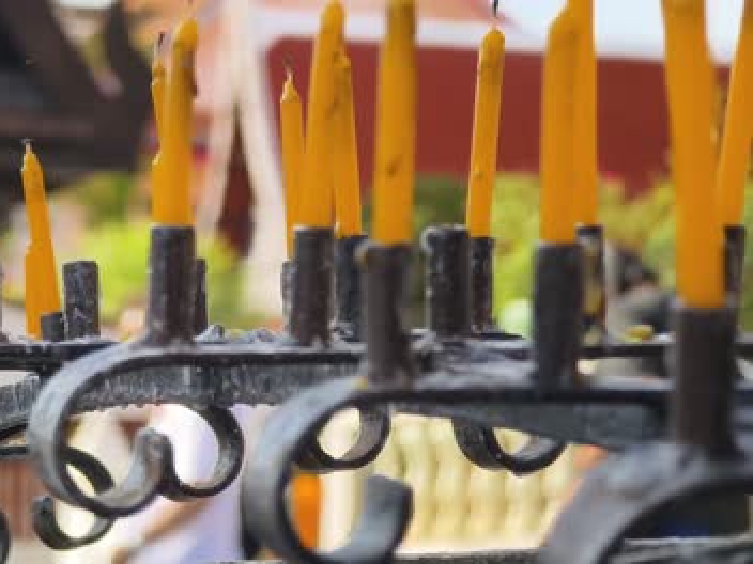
Operator: How far does the black metal candle holder seen at (170, 287) extend at its longest?
Robot: At its longest, the black metal candle holder seen at (170, 287) measures roughly 3.4 cm.
Operator: How long is the dark metal bar seen at (704, 379), measured along its longest visible side?
Robot: Physically, the dark metal bar seen at (704, 379) is about 3.7 cm in length.
Operator: Width of the dark metal bar seen at (704, 379) greater than 3 cm? (Y/N)
Robot: N.
Operator: Please work out how wide the black metal candle holder seen at (170, 287) is.
Robot: The physical width of the black metal candle holder seen at (170, 287) comes out to 1.3 cm.
Operator: If you measured straight from the dark metal bar seen at (704, 379) to the black metal candle holder seen at (170, 287) with a ruler, what would you get?
Robot: The straight-line distance between the dark metal bar seen at (704, 379) and the black metal candle holder seen at (170, 287) is 17.2 cm.
